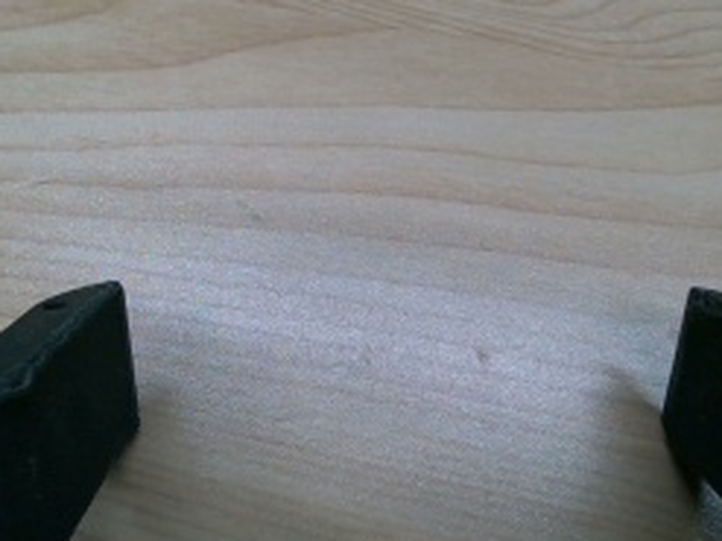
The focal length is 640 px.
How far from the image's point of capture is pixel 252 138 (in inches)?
4.94

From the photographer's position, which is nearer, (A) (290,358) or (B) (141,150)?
(A) (290,358)

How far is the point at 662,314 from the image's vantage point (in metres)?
0.109

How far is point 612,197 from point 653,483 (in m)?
0.053

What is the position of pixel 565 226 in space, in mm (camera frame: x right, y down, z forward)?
(37, -8, 117)

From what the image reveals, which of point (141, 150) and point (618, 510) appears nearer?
point (618, 510)

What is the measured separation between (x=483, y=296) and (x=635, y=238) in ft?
0.102

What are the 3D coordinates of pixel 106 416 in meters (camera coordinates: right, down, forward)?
(-0.032, 0.019, 0.079)

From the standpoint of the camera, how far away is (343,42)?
0.139m

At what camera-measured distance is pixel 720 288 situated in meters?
0.111

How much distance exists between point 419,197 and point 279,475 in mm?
56

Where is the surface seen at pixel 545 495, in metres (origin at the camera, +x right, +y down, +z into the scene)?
(0.027, 0.034, 0.094)

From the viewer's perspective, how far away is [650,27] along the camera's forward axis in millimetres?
143

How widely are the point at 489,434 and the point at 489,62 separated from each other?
0.261 feet

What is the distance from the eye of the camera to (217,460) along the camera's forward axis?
95mm

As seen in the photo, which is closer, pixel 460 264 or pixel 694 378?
pixel 694 378

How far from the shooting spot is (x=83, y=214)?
116 millimetres

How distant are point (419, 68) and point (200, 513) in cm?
9.7

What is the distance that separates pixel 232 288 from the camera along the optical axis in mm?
110

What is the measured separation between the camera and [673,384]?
0.092 metres

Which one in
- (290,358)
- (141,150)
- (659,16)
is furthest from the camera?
(659,16)

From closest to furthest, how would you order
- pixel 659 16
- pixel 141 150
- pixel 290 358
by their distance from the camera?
pixel 290 358
pixel 141 150
pixel 659 16

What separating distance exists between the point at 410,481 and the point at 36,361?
0.055m
